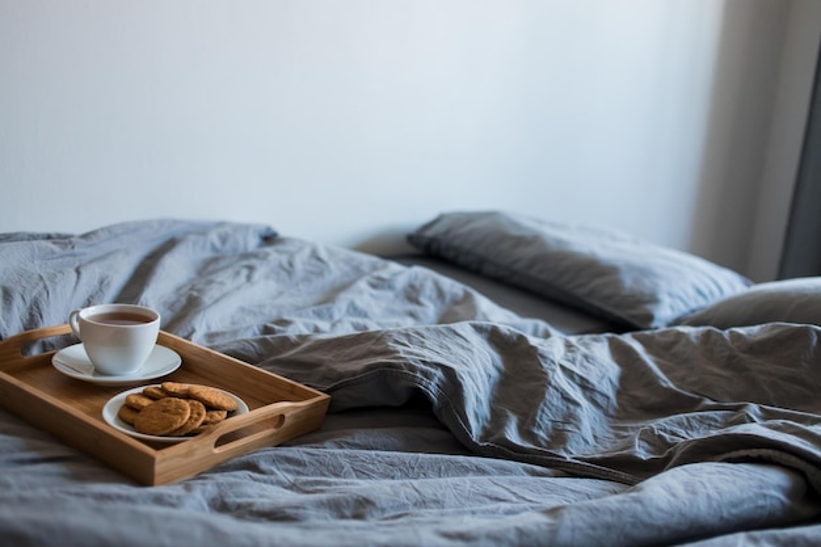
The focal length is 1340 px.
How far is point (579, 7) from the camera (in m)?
2.95
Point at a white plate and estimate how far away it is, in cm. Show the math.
Pixel: (130, 429)
Edges: (102, 417), (247, 411)
Size in pixels = sqrt((247 - 102)^2 + (417 - 411)^2) = 145 px
Actual size: about 15.9 cm
Depth = focal length * actual size / size in pixels = 1340 * 15.9 / 145 = 146.9 cm
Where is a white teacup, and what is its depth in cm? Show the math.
Pixel: (116, 336)
Edges: (71, 328), (156, 341)
Size in pixels = sqrt((156 - 71)^2 + (341 - 328)^2) = 86 px
Actual size: about 10.1 cm
Depth = focal length * actual size / size in pixels = 1340 * 10.1 / 86 = 157.4 cm
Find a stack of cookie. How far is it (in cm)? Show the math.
Pixel: (176, 409)
Edges: (117, 413), (235, 405)
Size in pixels = sqrt((235 - 117)^2 + (413 - 405)^2) = 118 px
Actual size: about 13.0 cm
Depth = focal length * actual size / size in pixels = 1340 * 13.0 / 118 = 147.6 cm
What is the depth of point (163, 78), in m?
2.30
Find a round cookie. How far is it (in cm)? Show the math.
Pixel: (163, 416)
Edges: (134, 426), (190, 407)
Size in pixels = sqrt((190 - 134)^2 + (426 - 407)^2) = 59 px
Actual size: about 6.4 cm
Depth = focal length * actual size / size in pixels = 1340 * 6.4 / 59 = 145.4 cm
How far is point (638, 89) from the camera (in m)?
3.17
